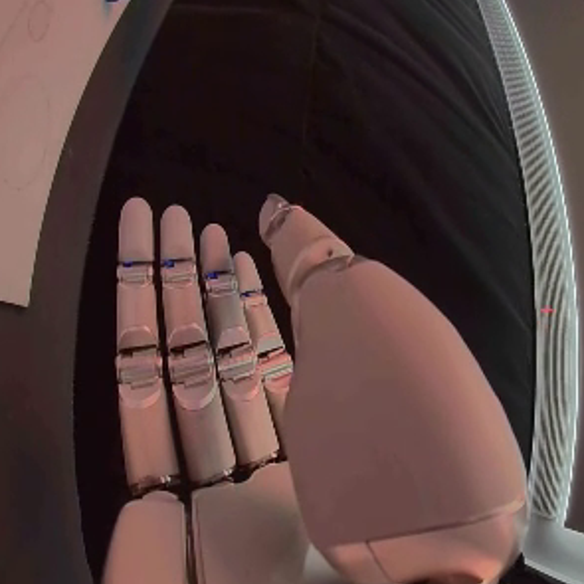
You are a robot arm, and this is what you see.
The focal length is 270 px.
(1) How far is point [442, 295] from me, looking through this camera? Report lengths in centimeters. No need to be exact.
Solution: 79
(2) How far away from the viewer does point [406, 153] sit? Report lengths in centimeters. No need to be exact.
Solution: 82
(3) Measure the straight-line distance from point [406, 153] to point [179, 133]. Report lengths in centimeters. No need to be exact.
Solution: 71
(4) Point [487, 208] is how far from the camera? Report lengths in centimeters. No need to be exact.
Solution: 94
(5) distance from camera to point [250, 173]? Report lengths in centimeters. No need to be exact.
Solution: 64
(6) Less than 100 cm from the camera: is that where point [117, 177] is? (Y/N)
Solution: Y.
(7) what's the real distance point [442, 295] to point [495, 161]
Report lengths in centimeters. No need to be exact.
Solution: 78
